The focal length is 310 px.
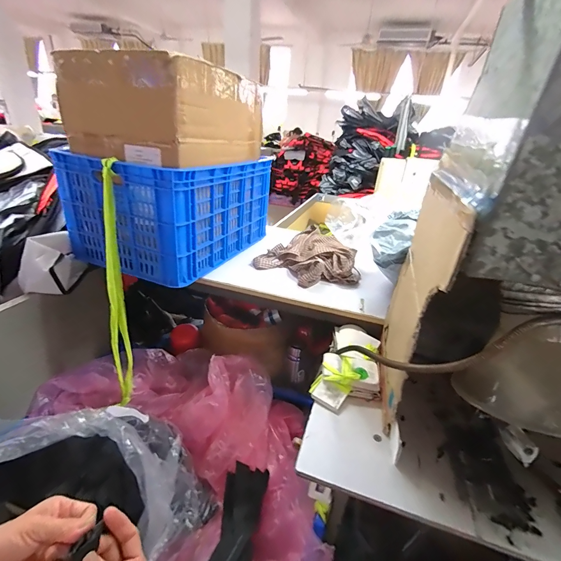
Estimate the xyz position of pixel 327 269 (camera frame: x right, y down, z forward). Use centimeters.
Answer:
(14.5, -3.6, 95.2)

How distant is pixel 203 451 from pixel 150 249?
55.2 centimetres

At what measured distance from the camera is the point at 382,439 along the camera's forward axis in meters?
0.569

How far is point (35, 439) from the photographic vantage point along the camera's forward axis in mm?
617

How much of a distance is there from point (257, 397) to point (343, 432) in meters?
0.337

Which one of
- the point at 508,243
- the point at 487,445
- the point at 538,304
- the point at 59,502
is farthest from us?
the point at 487,445

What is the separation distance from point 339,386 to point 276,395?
360 mm

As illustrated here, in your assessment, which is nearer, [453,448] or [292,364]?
[453,448]

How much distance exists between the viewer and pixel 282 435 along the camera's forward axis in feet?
2.801

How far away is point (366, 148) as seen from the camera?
7.267ft

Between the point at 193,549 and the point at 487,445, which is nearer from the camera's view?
the point at 487,445

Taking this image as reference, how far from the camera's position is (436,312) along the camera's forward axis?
784mm

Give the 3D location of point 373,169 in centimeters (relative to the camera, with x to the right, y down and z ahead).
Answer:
(65.9, -79.2, 219.0)

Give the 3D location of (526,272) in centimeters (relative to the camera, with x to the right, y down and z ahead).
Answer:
(25.7, -0.8, 32.1)

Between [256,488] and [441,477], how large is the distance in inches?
16.13

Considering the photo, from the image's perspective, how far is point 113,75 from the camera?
2.552ft

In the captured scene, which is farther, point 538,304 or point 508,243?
point 538,304

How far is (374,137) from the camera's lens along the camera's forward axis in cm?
217.7

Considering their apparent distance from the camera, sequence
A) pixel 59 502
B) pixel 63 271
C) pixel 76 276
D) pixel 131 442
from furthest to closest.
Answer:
pixel 76 276
pixel 63 271
pixel 131 442
pixel 59 502

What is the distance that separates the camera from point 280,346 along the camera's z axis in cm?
101.8

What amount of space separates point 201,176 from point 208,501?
0.808 meters

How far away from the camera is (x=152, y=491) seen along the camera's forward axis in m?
0.616

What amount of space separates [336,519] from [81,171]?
3.284ft
